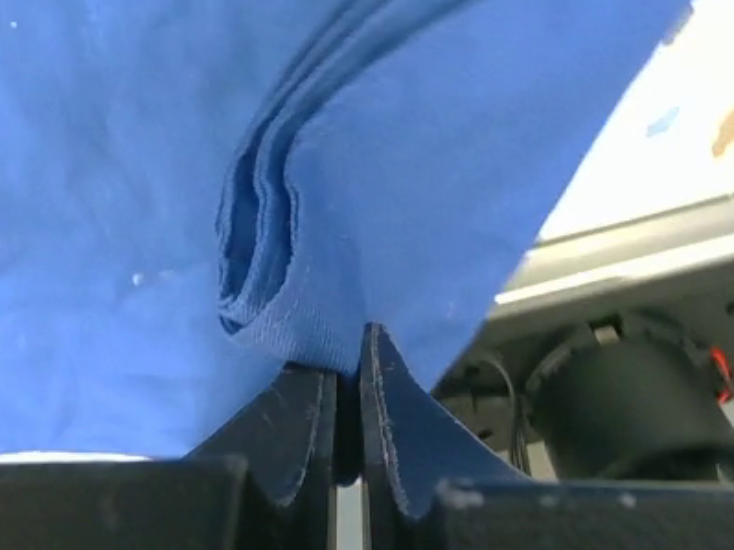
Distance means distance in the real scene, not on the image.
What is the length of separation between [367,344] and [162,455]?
7.46 inches

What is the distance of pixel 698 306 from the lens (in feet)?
0.905

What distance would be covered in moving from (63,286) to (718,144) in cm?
22.4

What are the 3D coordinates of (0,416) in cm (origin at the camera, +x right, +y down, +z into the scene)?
(-14.0, 5.4, 27.5)

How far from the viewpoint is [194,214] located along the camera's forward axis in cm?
22.8

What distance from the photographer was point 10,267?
23.6 centimetres

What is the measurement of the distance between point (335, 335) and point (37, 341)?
0.545ft

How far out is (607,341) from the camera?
0.877 ft

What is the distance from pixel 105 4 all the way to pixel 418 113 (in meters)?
0.088

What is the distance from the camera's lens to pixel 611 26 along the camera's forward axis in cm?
19.0

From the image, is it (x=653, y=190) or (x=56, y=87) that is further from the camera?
(x=653, y=190)

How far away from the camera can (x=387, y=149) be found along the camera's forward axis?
0.672ft

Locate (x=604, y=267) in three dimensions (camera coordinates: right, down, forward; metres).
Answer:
(0.087, -0.003, 0.267)

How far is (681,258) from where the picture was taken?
26.7 centimetres

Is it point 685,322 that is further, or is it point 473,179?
point 685,322

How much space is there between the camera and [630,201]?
9.79 inches

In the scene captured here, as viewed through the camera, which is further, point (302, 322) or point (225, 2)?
point (225, 2)

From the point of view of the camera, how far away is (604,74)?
19.8cm

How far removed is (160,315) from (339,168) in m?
0.092

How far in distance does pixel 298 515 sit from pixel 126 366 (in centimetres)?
21.4

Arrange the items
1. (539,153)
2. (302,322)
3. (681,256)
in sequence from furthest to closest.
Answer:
(681,256)
(539,153)
(302,322)

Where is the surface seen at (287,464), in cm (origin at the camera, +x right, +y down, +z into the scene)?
(-0.9, 2.0, 7.8)

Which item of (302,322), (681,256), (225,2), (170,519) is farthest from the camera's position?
(681,256)
